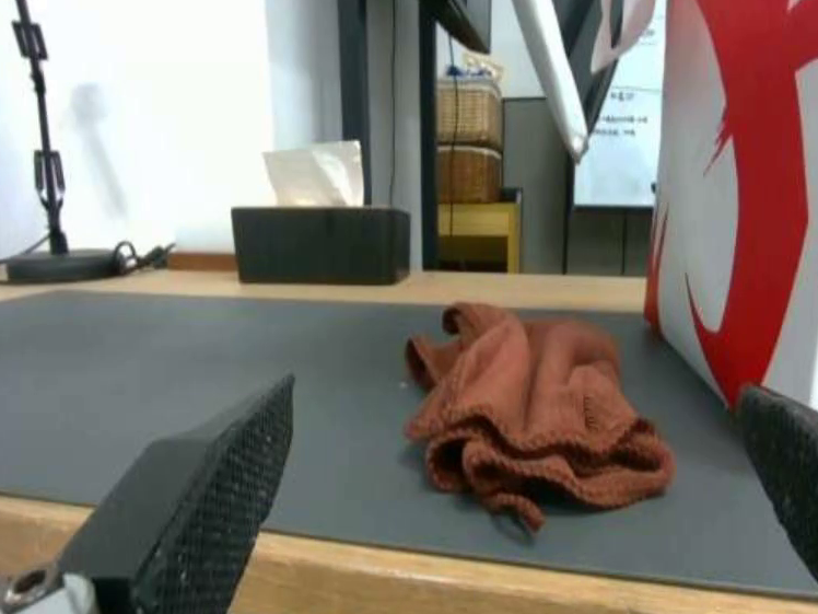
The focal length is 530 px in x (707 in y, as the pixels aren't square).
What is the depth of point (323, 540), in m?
0.198
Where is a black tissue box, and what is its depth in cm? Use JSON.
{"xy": [282, 244], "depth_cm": 72.8}
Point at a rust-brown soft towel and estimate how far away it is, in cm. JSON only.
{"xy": [527, 414], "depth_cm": 23.4}
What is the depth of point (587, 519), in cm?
20.6
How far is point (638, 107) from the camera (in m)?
2.105
